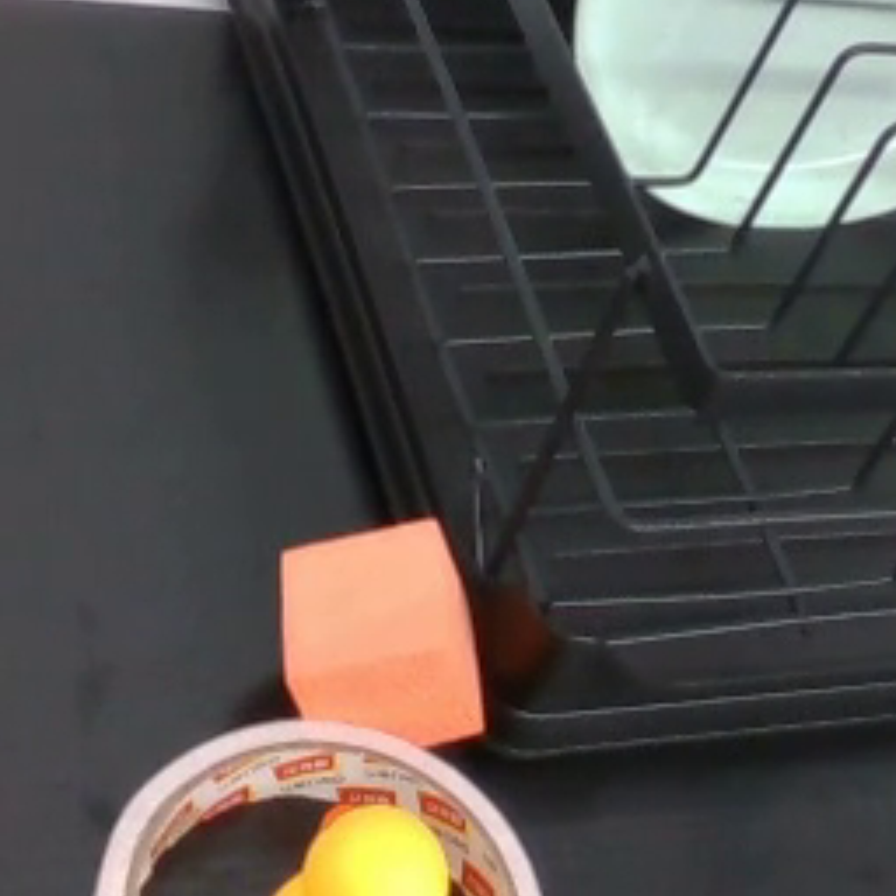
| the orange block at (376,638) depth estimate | 48.0 centimetres |
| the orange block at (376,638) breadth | 4.3 centimetres |
